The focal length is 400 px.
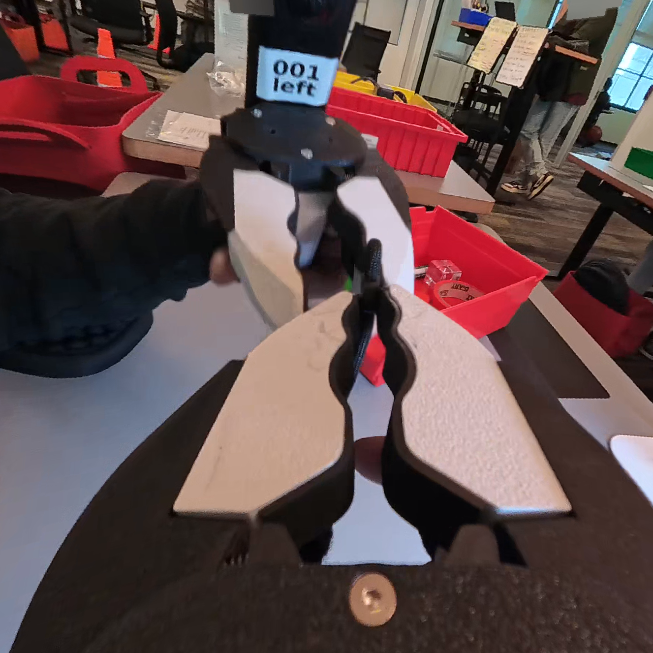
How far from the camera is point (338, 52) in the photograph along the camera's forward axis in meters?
0.196

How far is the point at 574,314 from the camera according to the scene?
1.833m

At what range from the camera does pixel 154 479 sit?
2.86 inches

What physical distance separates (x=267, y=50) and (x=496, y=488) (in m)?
0.210

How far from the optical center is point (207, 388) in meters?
0.091

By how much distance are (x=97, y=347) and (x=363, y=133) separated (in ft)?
2.257

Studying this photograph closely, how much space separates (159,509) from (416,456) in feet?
0.142

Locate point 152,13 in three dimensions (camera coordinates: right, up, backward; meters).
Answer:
(-1.823, 3.393, -4.508)

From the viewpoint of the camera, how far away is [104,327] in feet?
1.365

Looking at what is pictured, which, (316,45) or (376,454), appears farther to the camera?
(376,454)

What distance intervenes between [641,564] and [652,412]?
573mm

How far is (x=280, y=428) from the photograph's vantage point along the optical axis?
0.080m

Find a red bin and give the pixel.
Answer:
(478, 252)

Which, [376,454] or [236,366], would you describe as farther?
[376,454]

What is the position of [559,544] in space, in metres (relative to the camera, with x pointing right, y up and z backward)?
(0.035, -0.032, -0.055)

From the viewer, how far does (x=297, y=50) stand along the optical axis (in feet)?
0.630

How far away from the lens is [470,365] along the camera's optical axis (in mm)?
90

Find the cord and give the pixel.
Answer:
(372, 257)
